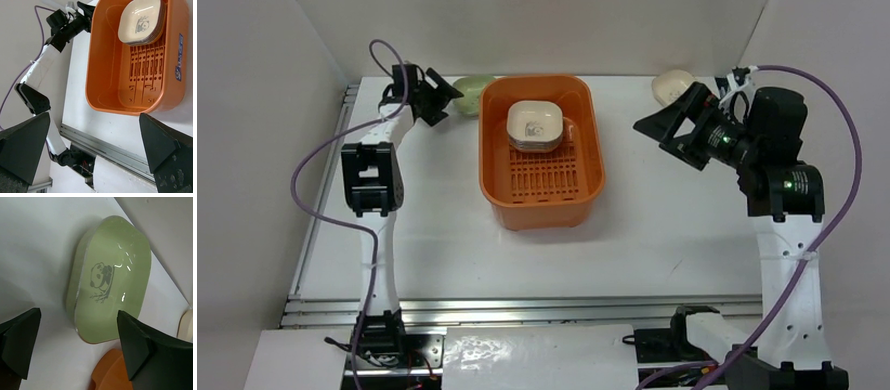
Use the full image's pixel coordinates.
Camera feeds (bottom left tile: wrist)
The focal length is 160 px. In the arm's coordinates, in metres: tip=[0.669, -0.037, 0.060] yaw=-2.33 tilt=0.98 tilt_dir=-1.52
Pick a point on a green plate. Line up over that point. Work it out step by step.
Green plate: pixel (110, 295)
Going straight down, the gripper lands at: (72, 310)
Error right in the picture ≈ 0.094 m
Error up in the picture ≈ -0.005 m, after correcting for the viewing angle (in raw pixels, the point is above the landing spot)
Picture right, in the arm's axes = (cos(yaw), sin(yaw)) = (cos(-2.33), sin(-2.33)) = (-0.688, -0.725)
Picture up, in the arm's axes = (-sin(yaw), cos(yaw)) = (0.725, -0.688)
Move = error right × picture right + error up × picture up = 0.094 × (-0.688, -0.725) + (-0.005) × (0.725, -0.688) = (-0.068, -0.065) m
Target = tip + move = (0.669, -0.037) + (-0.068, -0.065) = (0.601, -0.102) m
Distance to move = √((-0.068)² + (-0.065)²) = 0.094 m
Already lined up (within 0.02 m)? 0.094 ≥ 0.02, so no
